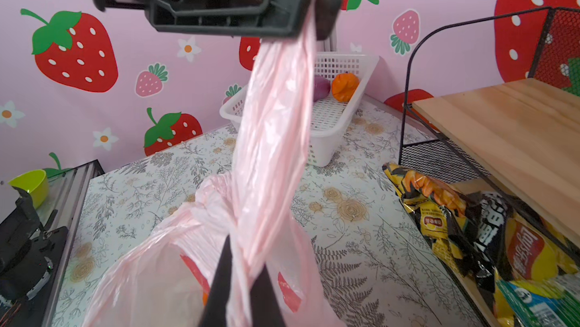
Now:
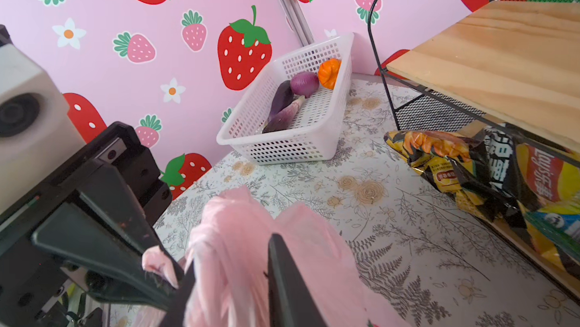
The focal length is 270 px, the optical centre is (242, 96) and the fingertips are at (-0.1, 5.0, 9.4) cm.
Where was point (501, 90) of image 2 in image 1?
[523, 167]
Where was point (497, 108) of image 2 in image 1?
[515, 182]
